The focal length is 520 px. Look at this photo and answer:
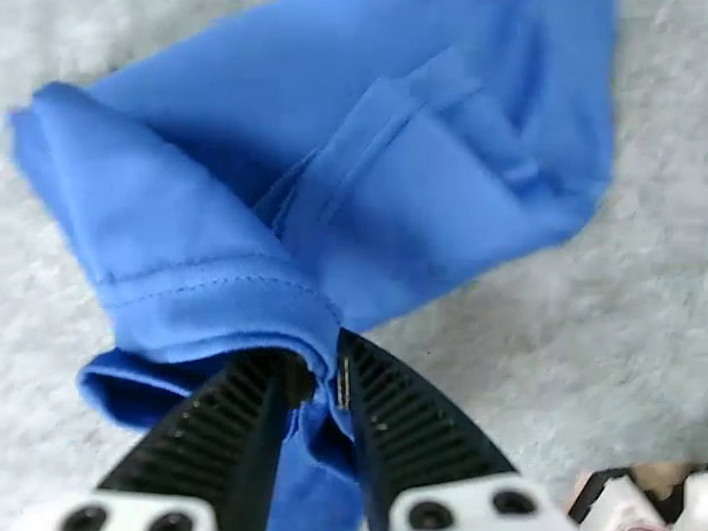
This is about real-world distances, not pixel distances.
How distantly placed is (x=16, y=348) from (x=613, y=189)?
27.7 cm

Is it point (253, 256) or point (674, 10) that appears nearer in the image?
point (253, 256)

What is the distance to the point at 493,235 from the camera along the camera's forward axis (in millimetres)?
212

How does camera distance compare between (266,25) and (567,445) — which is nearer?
(266,25)

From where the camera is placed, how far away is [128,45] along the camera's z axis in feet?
0.650

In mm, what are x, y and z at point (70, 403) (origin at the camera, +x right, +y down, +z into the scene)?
(-137, 67, 252)

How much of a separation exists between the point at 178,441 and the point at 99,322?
6.83 inches

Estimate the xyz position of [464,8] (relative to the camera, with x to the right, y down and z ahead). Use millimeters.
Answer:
(41, -94, 192)

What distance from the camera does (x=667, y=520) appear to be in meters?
0.273

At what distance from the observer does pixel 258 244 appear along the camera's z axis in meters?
0.130

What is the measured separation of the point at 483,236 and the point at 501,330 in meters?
0.058

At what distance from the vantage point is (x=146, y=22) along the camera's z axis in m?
0.196

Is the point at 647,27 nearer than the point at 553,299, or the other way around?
the point at 647,27

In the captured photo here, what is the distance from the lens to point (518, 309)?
245 millimetres

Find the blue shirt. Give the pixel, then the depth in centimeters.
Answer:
[366,182], 20.2 centimeters

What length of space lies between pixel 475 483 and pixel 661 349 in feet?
0.721

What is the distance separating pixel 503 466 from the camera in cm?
8.4

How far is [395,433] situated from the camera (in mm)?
92
